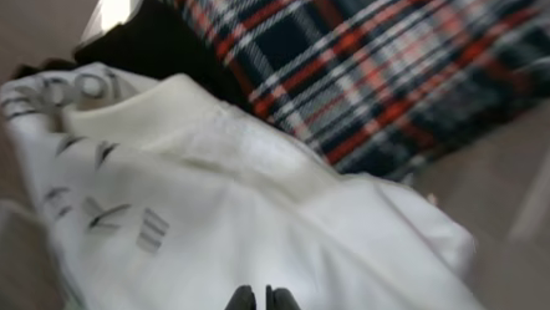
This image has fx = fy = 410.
[request] How much distance separates the camera from the spot at column 431, row 216? (Unit: cm) Leave out the unit.
[reply] 18.5
[request] Let me know the depth of the plaid garment at column 375, row 35. (Unit: cm) Leave out the unit.
[reply] 18.2
[request] Please tell me whether the black garment at column 168, row 46 or the white garment at column 248, row 208 is farther from the camera.
[reply] black garment
[request] please estimate depth for the spot at column 60, row 116
(Unit: cm) Leave out the unit.
[reply] 17.1
